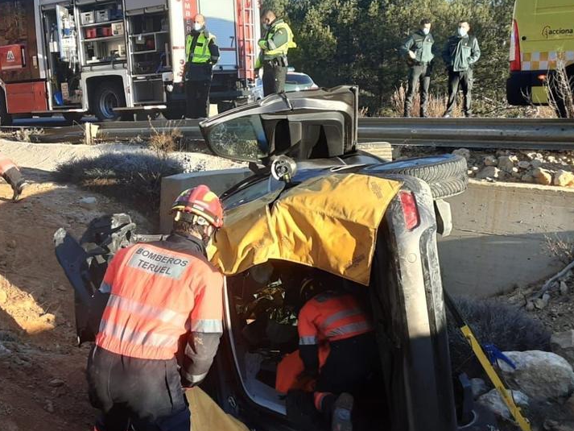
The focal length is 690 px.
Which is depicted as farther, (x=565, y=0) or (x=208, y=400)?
(x=565, y=0)

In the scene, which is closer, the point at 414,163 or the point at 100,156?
the point at 414,163

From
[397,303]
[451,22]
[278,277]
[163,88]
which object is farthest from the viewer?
[451,22]

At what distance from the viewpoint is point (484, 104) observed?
16437mm

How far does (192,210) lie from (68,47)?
39.5 feet

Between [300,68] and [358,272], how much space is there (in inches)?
1061

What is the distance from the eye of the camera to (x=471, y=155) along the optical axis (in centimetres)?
703

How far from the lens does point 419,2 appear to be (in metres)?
25.8

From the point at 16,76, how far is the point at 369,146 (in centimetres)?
1181

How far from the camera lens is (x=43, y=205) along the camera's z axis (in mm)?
6845

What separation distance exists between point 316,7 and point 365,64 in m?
7.41

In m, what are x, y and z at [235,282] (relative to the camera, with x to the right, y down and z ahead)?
(-0.29, 0.38, 3.86)

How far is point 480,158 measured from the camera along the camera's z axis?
697 centimetres

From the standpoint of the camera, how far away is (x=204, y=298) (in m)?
2.78

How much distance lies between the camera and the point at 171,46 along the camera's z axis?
1268 centimetres

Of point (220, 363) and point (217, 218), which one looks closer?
point (217, 218)

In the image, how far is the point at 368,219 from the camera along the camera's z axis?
2.72 meters

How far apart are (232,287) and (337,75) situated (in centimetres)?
2468

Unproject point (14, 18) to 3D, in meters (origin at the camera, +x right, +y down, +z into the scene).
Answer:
(-5.72, -4.15, 14.00)

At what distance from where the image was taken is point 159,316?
2.74 m

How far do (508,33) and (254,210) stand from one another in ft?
67.5

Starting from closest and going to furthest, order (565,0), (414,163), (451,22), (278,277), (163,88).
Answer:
1. (414,163)
2. (278,277)
3. (565,0)
4. (163,88)
5. (451,22)

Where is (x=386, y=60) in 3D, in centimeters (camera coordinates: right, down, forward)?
(361, -565, 2578)
